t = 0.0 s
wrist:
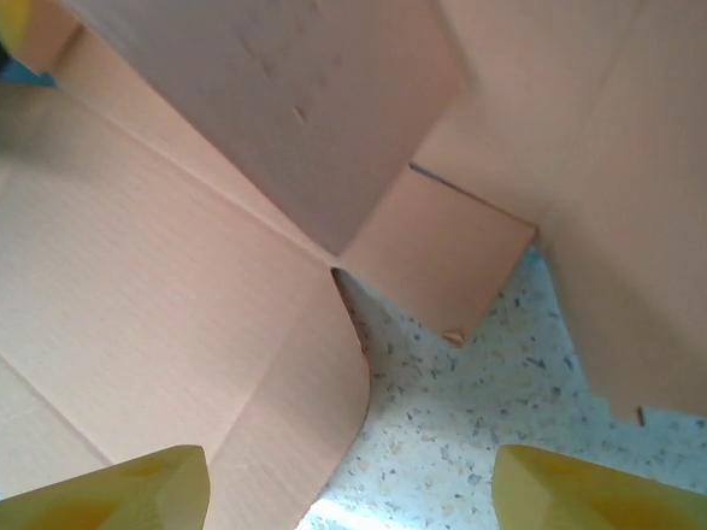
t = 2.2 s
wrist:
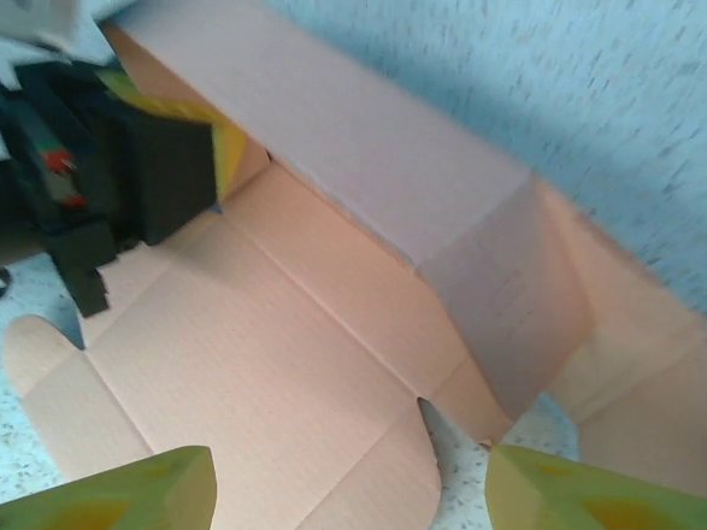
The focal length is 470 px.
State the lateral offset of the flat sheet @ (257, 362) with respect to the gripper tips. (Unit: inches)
1.7 to the left

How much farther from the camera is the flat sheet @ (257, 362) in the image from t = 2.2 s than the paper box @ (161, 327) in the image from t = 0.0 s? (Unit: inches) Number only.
2.1

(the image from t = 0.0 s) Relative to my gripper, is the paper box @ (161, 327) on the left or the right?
left

